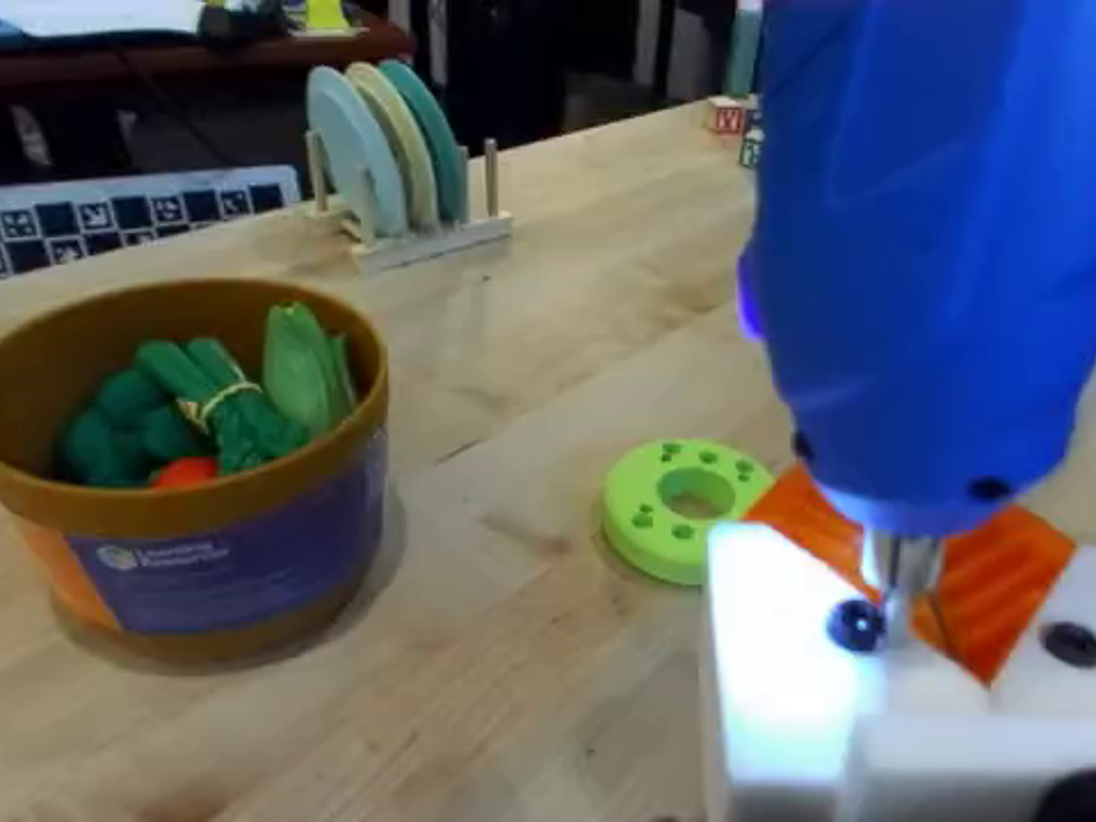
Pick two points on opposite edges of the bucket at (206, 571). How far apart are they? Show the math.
Real span ≈ 15.2 cm
Edges: (171, 284), (171, 661)
Span in pixels = 661 - 284 = 377 px
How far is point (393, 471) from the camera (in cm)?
41.8
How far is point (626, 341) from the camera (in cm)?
54.4
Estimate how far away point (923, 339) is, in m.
0.09
